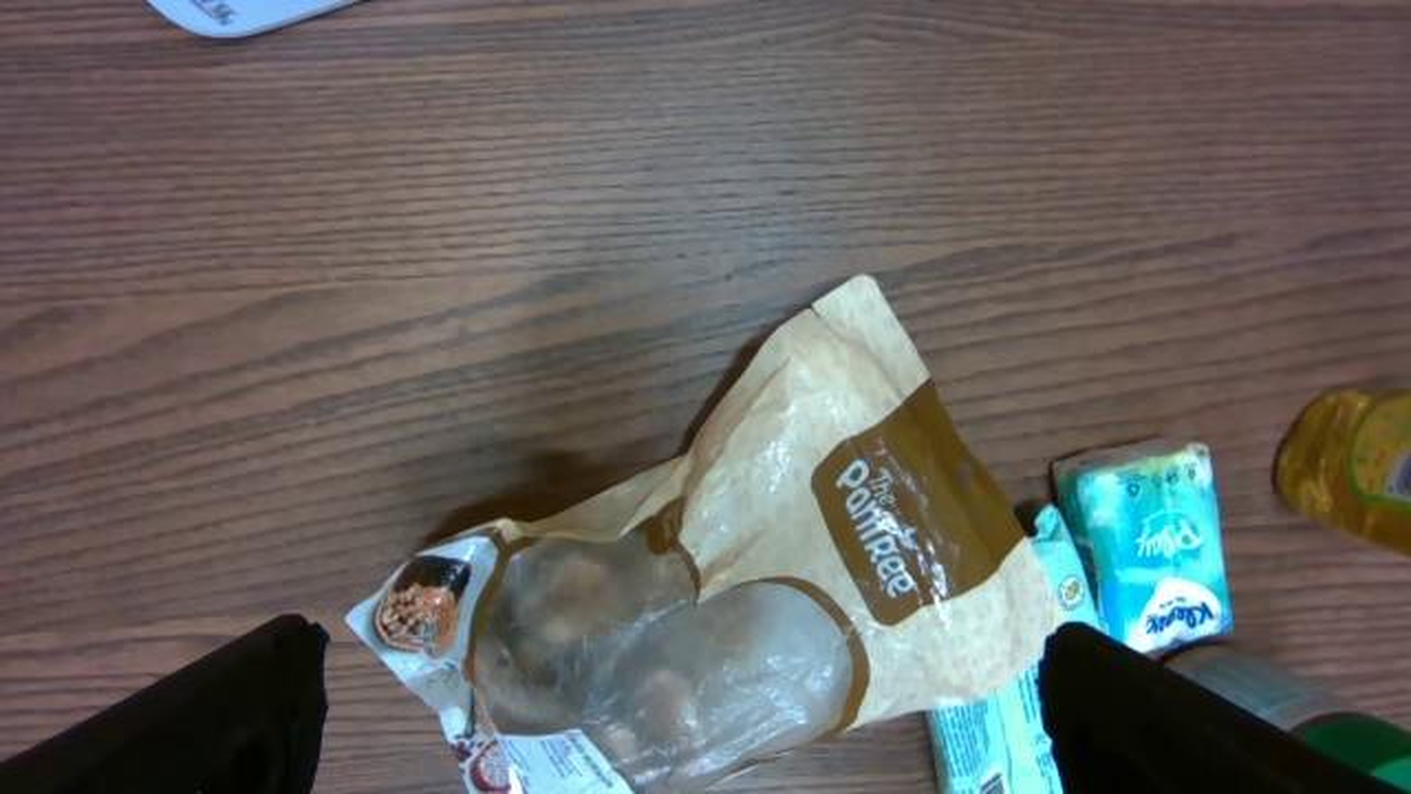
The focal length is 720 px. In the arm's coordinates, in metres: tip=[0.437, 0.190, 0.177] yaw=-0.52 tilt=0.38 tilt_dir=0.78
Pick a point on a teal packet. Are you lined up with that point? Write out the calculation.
Teal packet: at (993, 746)
Spot straight below the gripper: (652, 453)
Gap right in the image ≈ 0.128 m
Gap up in the image ≈ -0.110 m
Image right, in the arm's axes = (cos(yaw), sin(yaw)) = (cos(-0.52), sin(-0.52)) = (0.868, -0.497)
Image up, in the arm's axes = (-sin(yaw), cos(yaw)) = (0.497, 0.868)
Move = gap right × image right + gap up × image up = 0.128 × (0.868, -0.497) + (-0.110) × (0.497, 0.868) = (0.056, -0.159) m
Goal = tip + move = (0.437, 0.190) + (0.056, -0.159) = (0.493, 0.031) m
Distance to move = √(0.056² + (-0.159)²) = 0.169 m
Lined up (within 0.02 m)? 0.169 ≥ 0.02, so no
